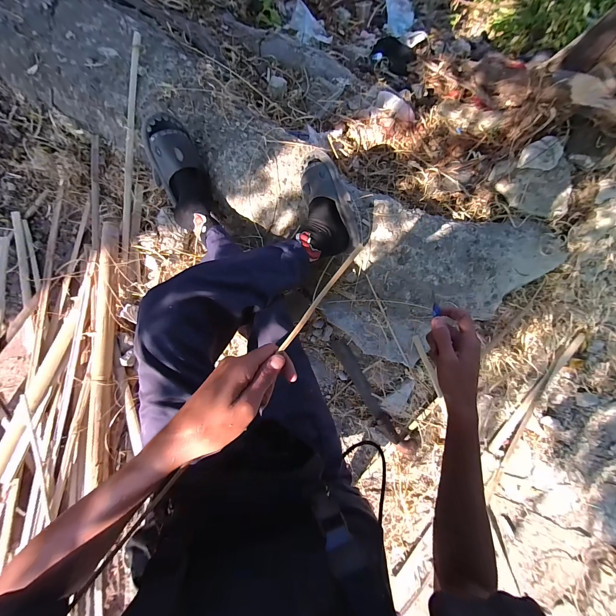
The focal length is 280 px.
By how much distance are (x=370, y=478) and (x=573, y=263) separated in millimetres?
997

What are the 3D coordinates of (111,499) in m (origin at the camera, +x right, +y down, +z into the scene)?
(-0.186, 0.181, 0.262)

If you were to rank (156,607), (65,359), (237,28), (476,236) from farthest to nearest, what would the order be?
(237,28), (476,236), (65,359), (156,607)

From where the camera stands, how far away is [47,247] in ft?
2.79

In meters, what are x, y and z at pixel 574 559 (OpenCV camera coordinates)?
(0.921, 0.867, 0.952)

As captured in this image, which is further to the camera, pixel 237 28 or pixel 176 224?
pixel 237 28

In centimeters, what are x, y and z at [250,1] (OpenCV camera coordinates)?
(-28.5, -151.9, 136.7)

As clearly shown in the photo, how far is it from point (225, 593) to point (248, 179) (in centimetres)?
92.9

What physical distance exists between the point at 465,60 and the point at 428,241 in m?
0.85

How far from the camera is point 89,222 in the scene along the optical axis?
0.88m

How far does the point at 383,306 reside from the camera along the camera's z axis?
881 millimetres

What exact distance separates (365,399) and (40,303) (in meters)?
1.02

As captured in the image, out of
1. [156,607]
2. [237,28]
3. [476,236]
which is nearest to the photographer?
[156,607]

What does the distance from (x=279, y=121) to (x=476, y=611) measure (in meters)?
1.32

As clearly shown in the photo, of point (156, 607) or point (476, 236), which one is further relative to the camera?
point (476, 236)

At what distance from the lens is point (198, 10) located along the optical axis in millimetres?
1183

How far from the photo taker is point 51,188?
89.3 centimetres

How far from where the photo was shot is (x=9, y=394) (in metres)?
0.81

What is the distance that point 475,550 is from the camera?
37.5 cm

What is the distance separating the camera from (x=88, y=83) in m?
0.84

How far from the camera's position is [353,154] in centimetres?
103.7

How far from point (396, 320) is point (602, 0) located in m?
1.85

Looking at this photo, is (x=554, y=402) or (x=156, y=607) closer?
(x=156, y=607)
